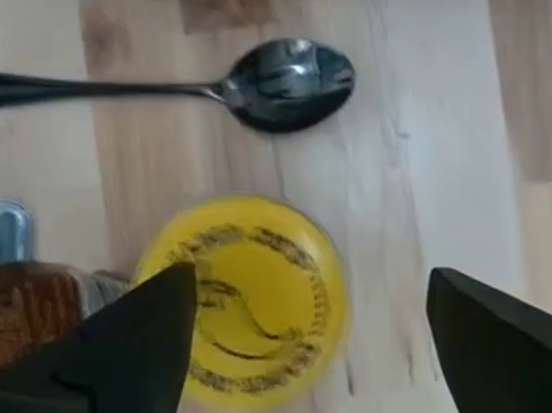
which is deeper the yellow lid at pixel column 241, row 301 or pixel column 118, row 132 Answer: Pixel column 118, row 132 is further.
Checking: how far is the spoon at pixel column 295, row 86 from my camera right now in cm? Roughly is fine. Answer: Depth: 20 centimetres.
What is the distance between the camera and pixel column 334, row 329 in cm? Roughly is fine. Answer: Roughly 12 centimetres.
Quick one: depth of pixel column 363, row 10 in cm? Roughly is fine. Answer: Around 22 centimetres.
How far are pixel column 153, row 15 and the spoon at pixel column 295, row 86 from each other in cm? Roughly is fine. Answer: My estimate is 7 centimetres.
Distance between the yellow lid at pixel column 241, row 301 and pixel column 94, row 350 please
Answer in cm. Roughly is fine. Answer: That's roughly 5 centimetres.
